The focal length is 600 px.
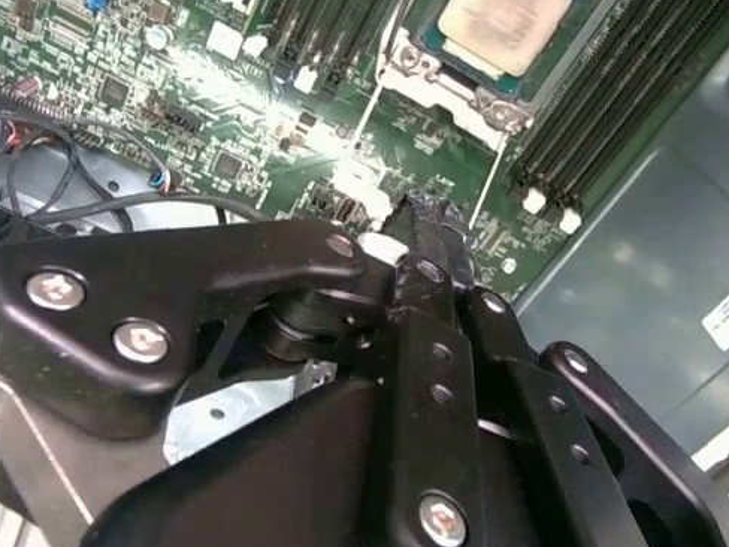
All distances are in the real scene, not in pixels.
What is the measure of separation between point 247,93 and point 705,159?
193 mm

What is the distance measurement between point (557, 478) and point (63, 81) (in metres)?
0.271

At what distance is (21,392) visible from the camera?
0.068m

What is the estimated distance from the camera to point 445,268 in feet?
0.443

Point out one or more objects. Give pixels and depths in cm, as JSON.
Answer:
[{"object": "cpu", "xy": [505, 8], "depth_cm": 23.1}]

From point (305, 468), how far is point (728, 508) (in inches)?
2.85

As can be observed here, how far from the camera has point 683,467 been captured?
0.100 m

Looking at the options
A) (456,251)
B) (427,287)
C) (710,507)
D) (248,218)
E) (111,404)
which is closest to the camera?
(111,404)

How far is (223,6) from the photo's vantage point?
9.65 inches

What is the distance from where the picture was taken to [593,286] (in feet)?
0.854

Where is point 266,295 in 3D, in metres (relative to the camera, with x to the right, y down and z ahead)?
(-0.016, 0.004, 0.098)

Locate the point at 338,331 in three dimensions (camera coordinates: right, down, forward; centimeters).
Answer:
(-0.5, 1.1, 11.1)

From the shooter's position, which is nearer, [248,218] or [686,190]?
[686,190]

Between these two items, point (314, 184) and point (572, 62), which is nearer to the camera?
point (572, 62)

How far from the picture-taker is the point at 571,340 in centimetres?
25.8

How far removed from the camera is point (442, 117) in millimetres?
264

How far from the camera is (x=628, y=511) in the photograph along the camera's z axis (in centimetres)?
7.8

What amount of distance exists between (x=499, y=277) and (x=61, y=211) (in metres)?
0.214
